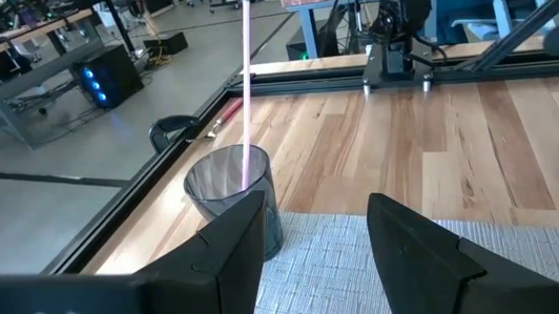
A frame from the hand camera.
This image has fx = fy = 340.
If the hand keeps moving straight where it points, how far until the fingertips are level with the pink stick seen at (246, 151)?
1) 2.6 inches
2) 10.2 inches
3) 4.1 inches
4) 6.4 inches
2) 10.2 inches
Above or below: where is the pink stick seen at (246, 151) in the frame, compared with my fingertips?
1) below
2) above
2) above
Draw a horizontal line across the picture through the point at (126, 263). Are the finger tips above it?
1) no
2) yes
2) yes
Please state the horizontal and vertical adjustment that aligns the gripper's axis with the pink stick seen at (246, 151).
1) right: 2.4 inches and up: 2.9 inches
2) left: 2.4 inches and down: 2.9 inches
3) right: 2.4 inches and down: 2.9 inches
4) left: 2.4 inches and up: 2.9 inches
2) left: 2.4 inches and down: 2.9 inches
